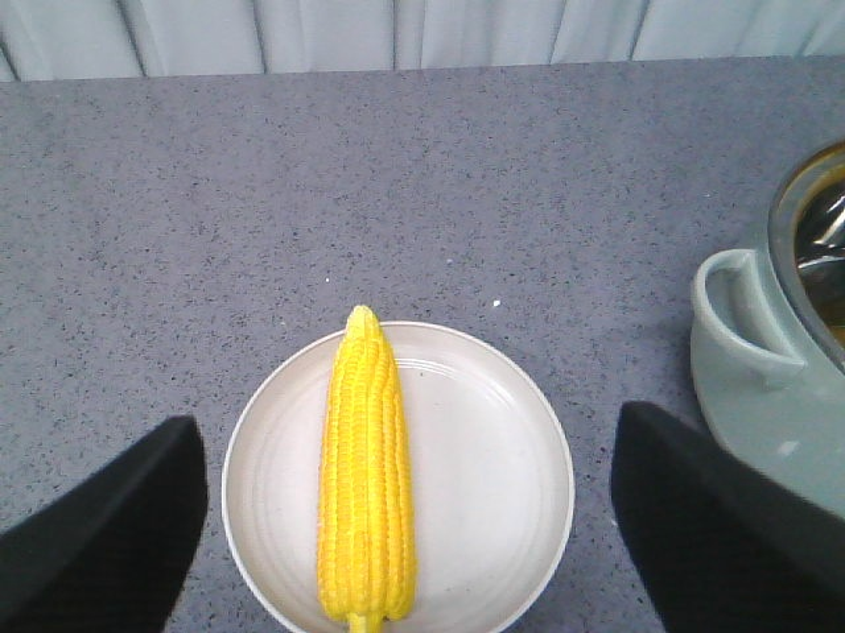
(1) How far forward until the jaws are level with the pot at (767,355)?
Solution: 16.5 cm
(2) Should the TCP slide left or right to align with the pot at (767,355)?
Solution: right
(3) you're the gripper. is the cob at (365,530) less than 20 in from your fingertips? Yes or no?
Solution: yes
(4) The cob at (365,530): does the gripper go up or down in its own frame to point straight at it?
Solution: down
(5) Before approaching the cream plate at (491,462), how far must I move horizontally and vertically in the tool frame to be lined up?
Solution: right by 5.6 cm / down by 16.7 cm
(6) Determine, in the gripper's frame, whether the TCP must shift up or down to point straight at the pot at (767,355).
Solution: down
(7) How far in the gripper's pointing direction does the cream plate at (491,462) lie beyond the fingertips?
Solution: 22.4 cm
